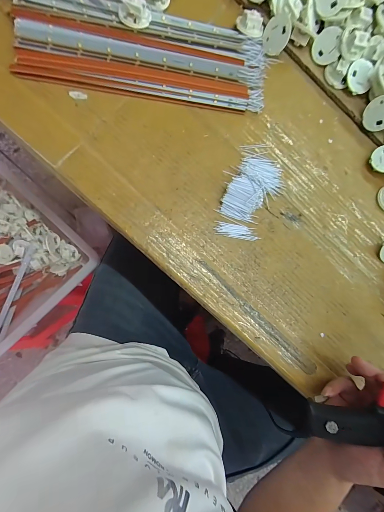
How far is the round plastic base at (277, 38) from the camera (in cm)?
31.6
